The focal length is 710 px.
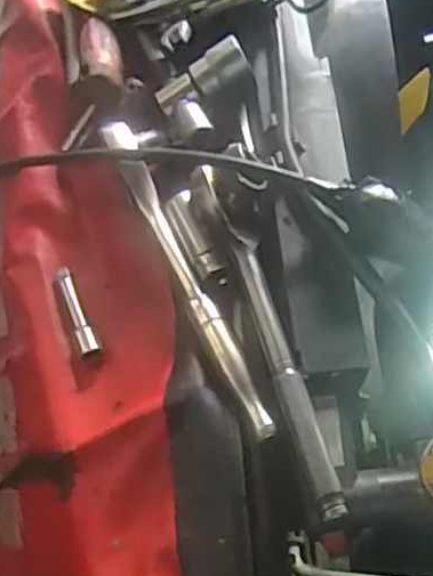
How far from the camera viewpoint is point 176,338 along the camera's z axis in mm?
453

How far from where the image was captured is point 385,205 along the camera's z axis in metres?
0.43

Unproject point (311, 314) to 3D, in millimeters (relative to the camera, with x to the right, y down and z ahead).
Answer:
(58, 17, 435)

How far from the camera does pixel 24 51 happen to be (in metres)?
0.59

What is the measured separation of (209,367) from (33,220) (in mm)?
189

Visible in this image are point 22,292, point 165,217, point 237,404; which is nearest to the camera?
point 237,404

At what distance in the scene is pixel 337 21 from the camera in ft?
1.74

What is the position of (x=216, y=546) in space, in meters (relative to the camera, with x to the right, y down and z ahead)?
(-0.001, 0.149, 0.395)

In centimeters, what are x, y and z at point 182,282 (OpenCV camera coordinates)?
(-2.0, -0.2, 46.4)

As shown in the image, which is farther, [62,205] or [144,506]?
[62,205]

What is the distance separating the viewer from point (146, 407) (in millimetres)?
443

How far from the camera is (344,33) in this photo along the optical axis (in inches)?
20.99

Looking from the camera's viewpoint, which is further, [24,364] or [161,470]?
[24,364]

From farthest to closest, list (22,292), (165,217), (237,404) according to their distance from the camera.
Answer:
(22,292), (165,217), (237,404)

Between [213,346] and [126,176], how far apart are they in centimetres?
12.6

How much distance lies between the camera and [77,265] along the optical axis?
52.7 cm

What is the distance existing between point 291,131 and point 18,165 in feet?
0.64

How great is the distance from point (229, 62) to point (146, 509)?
297 mm

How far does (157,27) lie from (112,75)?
2.05 inches

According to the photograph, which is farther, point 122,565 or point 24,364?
point 24,364

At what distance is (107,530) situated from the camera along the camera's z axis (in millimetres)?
438

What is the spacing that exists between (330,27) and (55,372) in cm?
30.7

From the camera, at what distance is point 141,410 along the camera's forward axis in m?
0.44
